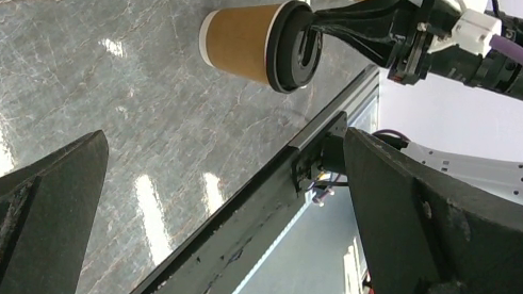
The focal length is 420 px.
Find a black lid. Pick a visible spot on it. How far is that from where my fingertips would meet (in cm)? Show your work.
Where the fingertips would meet: pixel (224, 137), depth ≈ 14.9 cm
Black lid: pixel (294, 46), depth ≈ 36.9 cm
Forward = object depth - fingertip depth = 36.9 - 14.9 = 22.0 cm
Right of the fingertips ≈ 6.0 cm
Down from the fingertips ≈ -5.3 cm
Total distance = √(forward² + right² + down²) = √(22.0² + 6.0² + (-5.3)²) = 23.4 cm
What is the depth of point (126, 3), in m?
0.35
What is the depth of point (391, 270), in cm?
10.7
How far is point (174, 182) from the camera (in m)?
0.44
